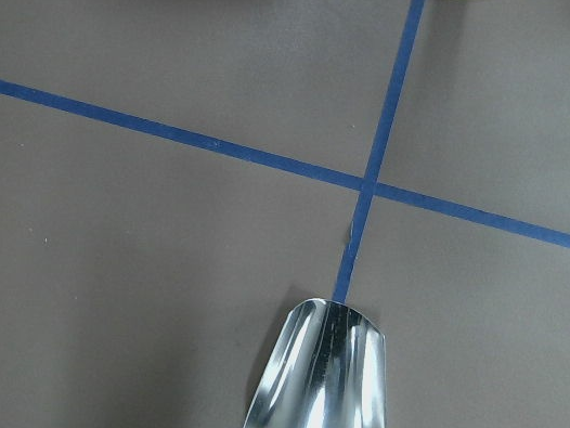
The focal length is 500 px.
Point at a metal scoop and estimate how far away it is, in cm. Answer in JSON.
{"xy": [314, 422], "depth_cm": 34.3}
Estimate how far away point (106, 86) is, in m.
0.376
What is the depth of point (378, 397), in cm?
35.2
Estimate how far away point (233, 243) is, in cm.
37.2
